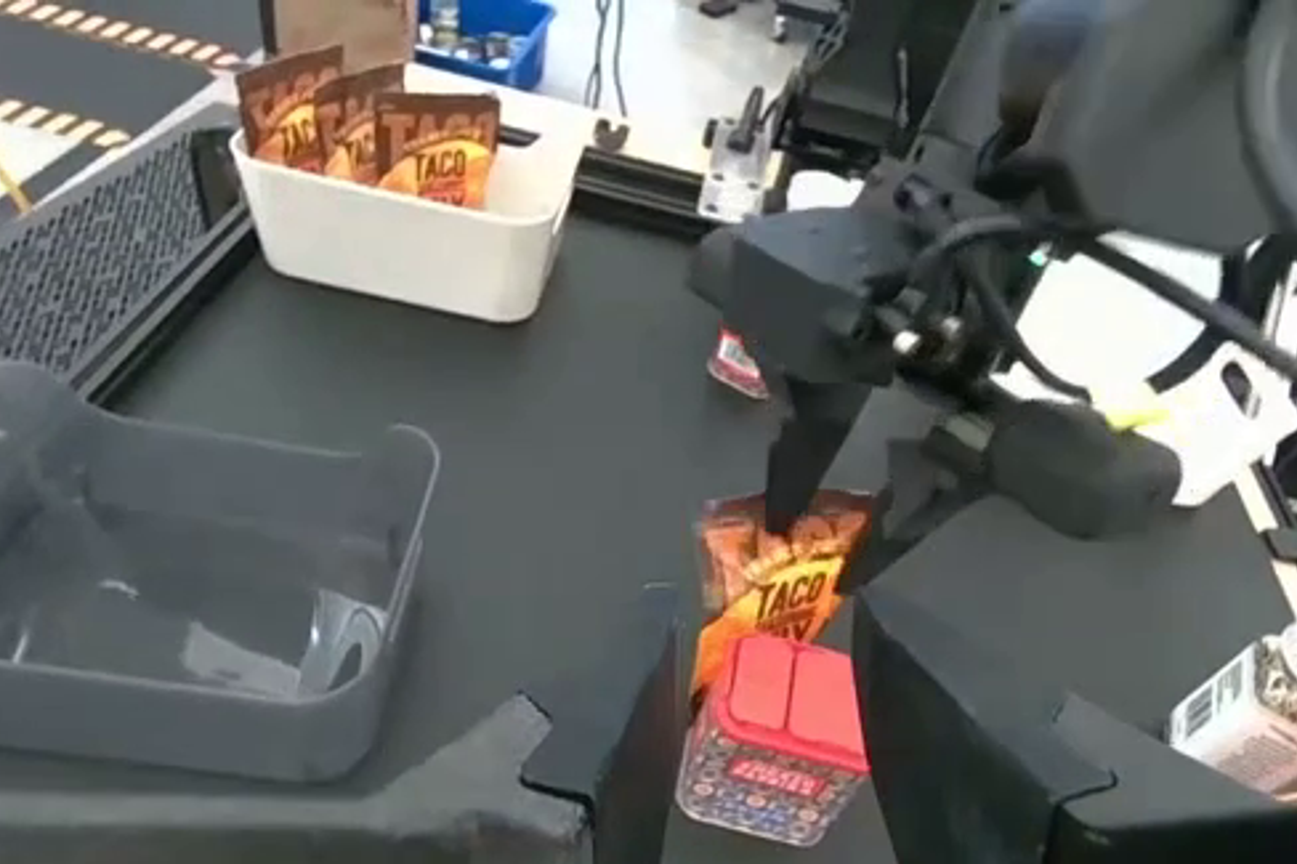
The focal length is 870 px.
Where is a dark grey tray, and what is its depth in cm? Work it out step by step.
Location: (128, 602)
Edge pixels: (90, 755), (145, 424)
Size in pixels = √((145 − 90)² + (755 − 424)²) = 336 px
Actual size ≈ 14.2 cm
Depth = focal length × actual size / size in pixels = 870 × 14.2 / 336 = 36.8 cm
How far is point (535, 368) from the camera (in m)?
0.549
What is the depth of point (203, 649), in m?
0.378
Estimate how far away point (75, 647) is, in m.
0.366
